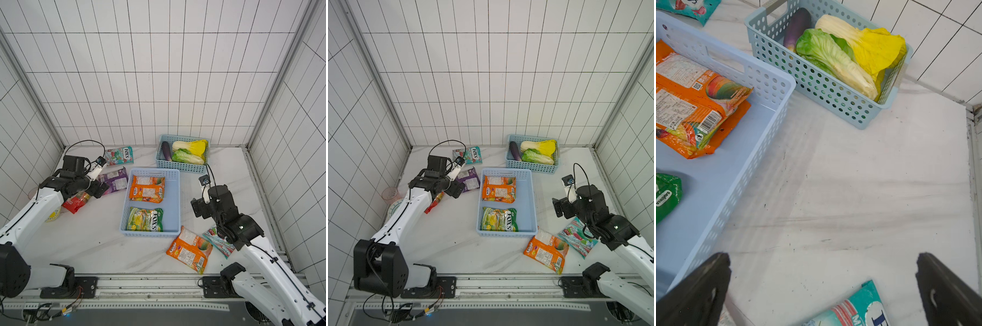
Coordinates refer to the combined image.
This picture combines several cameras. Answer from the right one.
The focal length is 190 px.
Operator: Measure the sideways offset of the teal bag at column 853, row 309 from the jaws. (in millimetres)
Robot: right by 39
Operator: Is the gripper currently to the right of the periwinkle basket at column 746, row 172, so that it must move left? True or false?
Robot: true
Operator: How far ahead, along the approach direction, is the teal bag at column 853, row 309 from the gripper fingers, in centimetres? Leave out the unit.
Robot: 8.0
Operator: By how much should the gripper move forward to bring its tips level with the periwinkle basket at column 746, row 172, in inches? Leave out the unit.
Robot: 5.7
